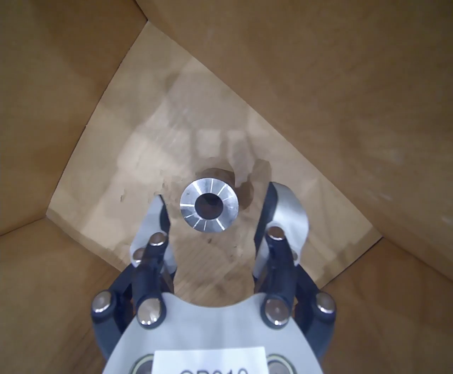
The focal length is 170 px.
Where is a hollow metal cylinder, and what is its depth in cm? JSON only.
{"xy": [208, 204], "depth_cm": 11.7}
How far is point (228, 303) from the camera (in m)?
0.19
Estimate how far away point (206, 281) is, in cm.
18.4
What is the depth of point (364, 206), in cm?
13.4
